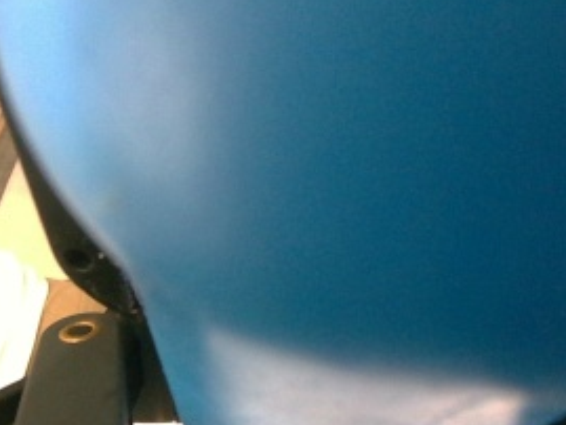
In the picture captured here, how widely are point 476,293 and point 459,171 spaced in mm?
15

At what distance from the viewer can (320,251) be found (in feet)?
0.17

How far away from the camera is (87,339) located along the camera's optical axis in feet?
0.26

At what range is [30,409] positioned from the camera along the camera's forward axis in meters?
0.06

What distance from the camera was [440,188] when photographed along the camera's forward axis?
46mm

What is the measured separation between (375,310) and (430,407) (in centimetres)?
2.3

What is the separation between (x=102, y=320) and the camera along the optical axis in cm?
8.4

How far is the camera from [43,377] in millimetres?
70

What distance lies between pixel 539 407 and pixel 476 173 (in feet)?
0.14

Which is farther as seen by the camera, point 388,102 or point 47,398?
point 47,398

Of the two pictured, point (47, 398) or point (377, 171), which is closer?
point (377, 171)

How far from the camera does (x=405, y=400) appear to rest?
64 mm

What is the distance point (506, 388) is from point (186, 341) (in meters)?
0.04

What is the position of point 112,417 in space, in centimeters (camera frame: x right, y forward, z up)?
(-2.4, 6.4, -2.9)

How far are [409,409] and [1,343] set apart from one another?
38.4 cm

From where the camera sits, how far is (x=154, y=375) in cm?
8.4

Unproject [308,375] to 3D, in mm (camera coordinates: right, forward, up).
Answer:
(3, 62, -22)

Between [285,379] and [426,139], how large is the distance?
39 millimetres

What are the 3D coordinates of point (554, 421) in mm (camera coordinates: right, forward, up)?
(42, 70, -32)

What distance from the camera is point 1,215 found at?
1.25m
